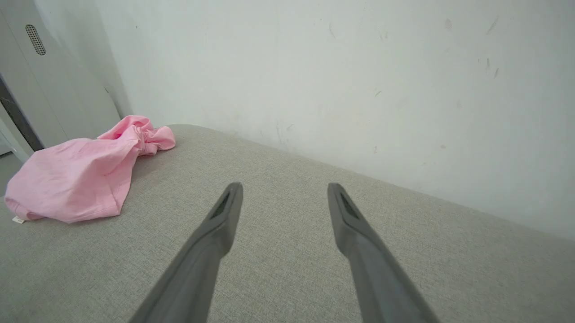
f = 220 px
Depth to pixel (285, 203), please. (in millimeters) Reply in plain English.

Pixel (285, 203) has a depth from the camera of 314 mm.

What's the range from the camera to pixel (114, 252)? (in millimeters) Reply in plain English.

From where the picture was taken, pixel (114, 252) is about 243 mm away.

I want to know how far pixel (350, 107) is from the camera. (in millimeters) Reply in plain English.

Pixel (350, 107) appears at a camera distance of 496 mm.

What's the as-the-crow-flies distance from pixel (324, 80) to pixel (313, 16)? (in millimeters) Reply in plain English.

The straight-line distance between pixel (324, 80) and pixel (313, 16) is 128 mm.

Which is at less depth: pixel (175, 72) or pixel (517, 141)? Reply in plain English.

Of pixel (175, 72) and pixel (517, 141), the camera is closer to pixel (517, 141).

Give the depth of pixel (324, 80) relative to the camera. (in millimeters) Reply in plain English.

In this image, the depth of pixel (324, 80) is roughly 494 mm.

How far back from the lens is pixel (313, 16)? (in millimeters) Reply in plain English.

Seen from the camera, pixel (313, 16) lies at a depth of 442 mm.

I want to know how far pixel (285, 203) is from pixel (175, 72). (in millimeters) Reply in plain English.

Pixel (175, 72) lies at a distance from pixel (285, 203) of about 631 mm.

